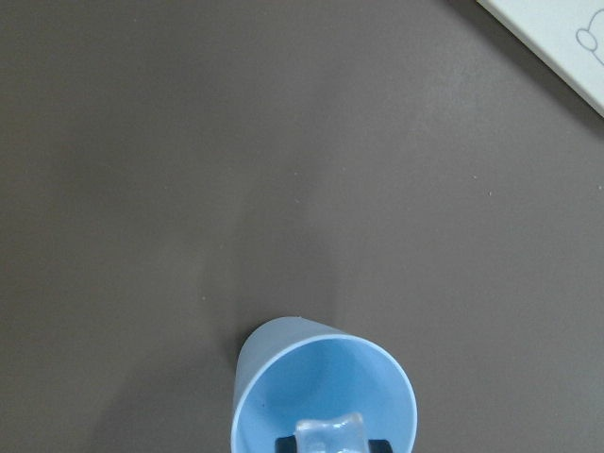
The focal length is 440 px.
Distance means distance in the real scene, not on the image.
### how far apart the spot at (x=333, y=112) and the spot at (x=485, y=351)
~18.2 centimeters

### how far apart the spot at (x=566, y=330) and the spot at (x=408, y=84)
~20.1 centimeters

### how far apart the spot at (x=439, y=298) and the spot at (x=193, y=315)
~15.1 centimeters

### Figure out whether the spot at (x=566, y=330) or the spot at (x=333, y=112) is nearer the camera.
the spot at (x=333, y=112)

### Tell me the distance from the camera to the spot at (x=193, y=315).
~24.2 centimeters

